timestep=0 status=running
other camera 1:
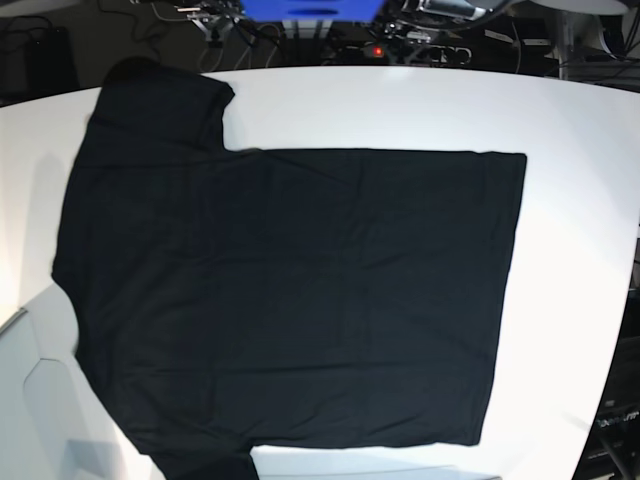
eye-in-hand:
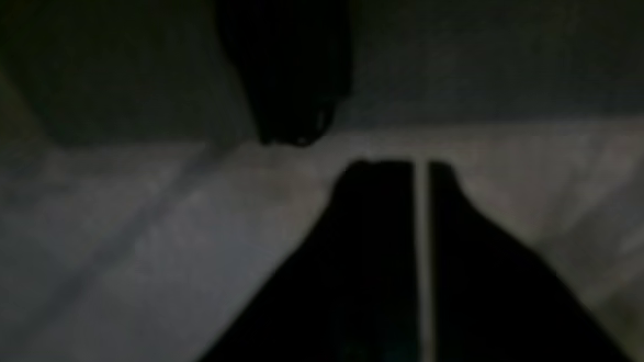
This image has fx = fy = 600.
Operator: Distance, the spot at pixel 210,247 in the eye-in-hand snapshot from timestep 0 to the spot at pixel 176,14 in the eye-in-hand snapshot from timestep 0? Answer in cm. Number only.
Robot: 33.0
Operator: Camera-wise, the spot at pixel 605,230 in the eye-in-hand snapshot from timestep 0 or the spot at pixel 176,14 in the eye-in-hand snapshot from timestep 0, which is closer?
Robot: spot at pixel 176,14 in the eye-in-hand snapshot from timestep 0
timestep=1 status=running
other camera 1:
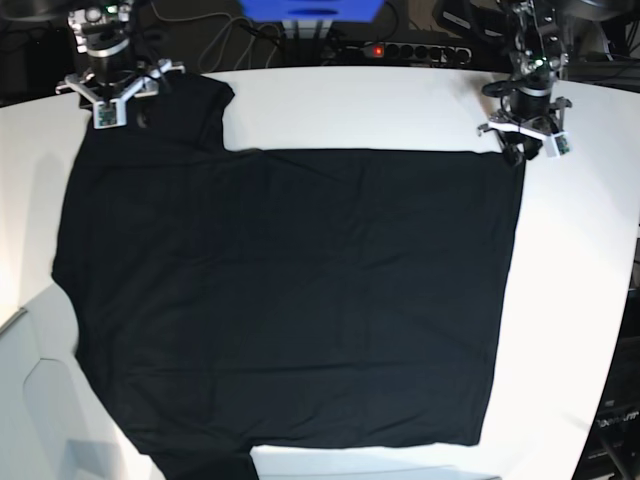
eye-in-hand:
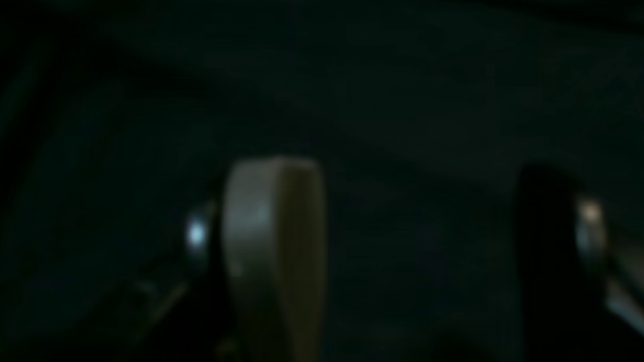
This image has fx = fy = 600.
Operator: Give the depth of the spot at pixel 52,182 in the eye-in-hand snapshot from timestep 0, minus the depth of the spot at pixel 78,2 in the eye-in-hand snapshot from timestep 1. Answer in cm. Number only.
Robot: 61.5
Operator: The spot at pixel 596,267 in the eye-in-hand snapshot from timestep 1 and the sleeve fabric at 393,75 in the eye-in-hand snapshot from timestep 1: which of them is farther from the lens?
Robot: sleeve fabric at 393,75 in the eye-in-hand snapshot from timestep 1
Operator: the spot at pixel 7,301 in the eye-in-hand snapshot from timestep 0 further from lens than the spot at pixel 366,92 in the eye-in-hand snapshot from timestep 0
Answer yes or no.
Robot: yes
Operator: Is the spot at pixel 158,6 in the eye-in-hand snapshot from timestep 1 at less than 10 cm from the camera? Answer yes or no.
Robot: no
